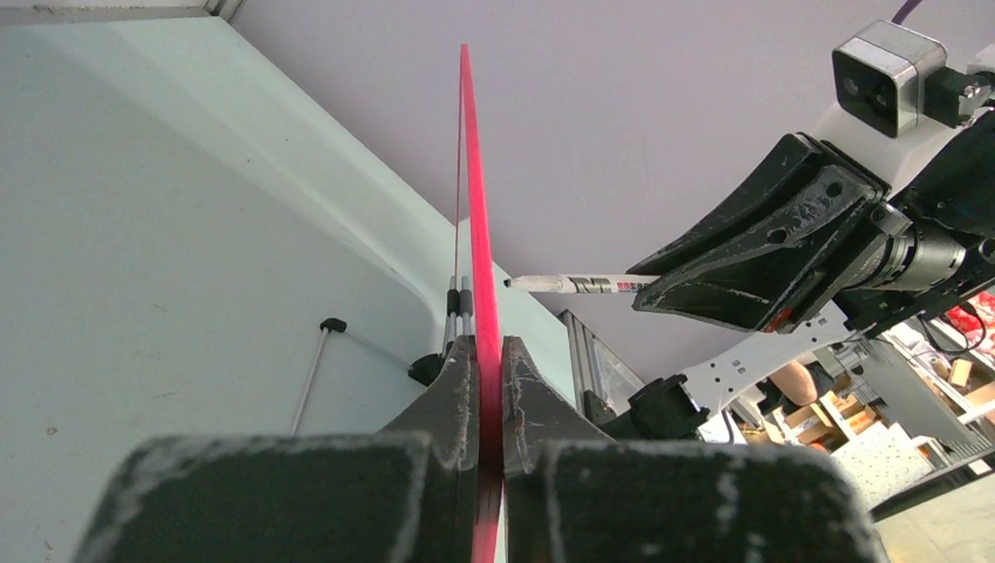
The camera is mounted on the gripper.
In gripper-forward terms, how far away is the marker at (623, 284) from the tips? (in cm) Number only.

9.3

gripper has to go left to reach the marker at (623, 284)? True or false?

False.

